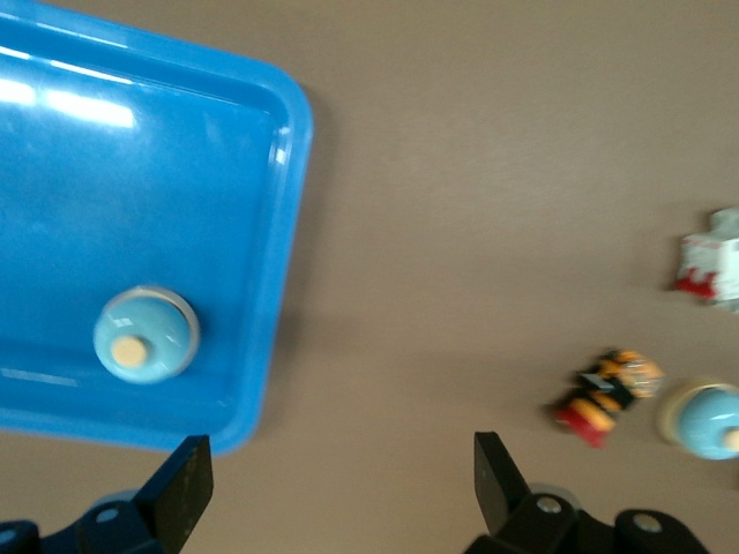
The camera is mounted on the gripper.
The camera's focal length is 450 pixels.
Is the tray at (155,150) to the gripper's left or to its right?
Left
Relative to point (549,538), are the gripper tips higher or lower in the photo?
Higher
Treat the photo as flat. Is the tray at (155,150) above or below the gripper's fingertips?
Above
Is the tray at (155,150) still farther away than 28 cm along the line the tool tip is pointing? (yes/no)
No
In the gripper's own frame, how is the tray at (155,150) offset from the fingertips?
Left: 13.1 cm, up: 12.8 cm and forward: 14.6 cm
